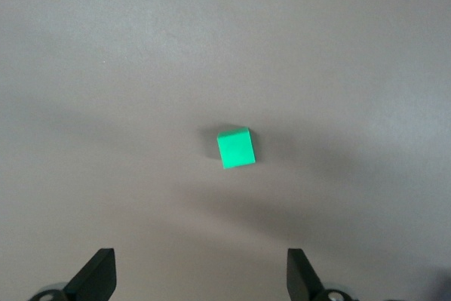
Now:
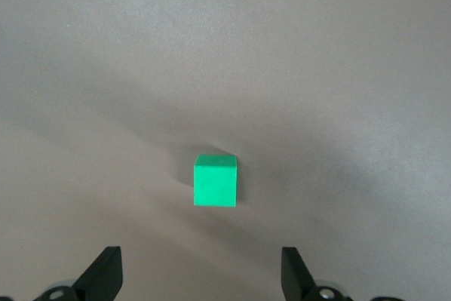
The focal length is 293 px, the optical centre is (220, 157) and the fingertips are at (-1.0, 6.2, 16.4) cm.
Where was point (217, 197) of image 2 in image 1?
[239, 158]
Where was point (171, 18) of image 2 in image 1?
[175, 36]
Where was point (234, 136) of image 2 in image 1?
[243, 112]
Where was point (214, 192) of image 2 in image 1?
[236, 155]
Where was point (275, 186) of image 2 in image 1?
[283, 145]
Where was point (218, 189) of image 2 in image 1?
[239, 152]
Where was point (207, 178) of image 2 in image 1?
[228, 144]
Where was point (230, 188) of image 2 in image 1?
[248, 149]
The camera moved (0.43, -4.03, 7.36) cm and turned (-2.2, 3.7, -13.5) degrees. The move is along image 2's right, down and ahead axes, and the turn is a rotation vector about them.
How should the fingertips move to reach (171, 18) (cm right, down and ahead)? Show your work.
Match in image 1: (175, 36)
Lens distortion: small, but the point shifts too little to triangulate reliably
Depth ~ 23.1 cm
Right of the camera = (x - centre x) * depth / focal length = (171 - 220) * 23.1 / 293 = -3.9 cm
Down from the camera = (y - centre y) * depth / focal length = (18 - 157) * 23.1 / 293 = -11.0 cm
From the fingertips = (right, down, depth) - fingertips = (-3.9, -11.0, 23.1) - (-1.0, 6.2, 16.4) = (-2.9, -17.2, 6.7) cm
If I closed now, would that point be between the fingertips? no
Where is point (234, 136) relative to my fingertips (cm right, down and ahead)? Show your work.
Match in image 1: (243, 112)
Lens distortion: small
Corrected for the turn = (243, 112) rotated by (2.2, -3.7, 13.5) degrees = (235, 105)
Disparity in y = 105 - 136 = -31 px
Pixels from centre = 105 - 157 = -52 px
Depth = (focal length * move down - pixels from centre * move ahead) / disparity = (293 * (-4.03) - (-52) * 7.36) / (-31) = (-1180.79 - (-382.72)) / (-31) = -798.07 / (-31) = 25.7 cm
Right of the camera = (x - centre x) * depth / focal length = (234 - 220) * 25.7 / 293 = 1.2 cm
Down from the camera = (y - centre y) * depth / focal length = (136 - 157) * 25.7 / 293 = -1.8 cm
From the fingertips = (right, down, depth) - fingertips = (1.2, -1.8, 25.7) - (-1.0, 6.2, 16.4) = (2.2, -8.0, 9.3) cm
If I closed now, would that point be between the fingertips? no
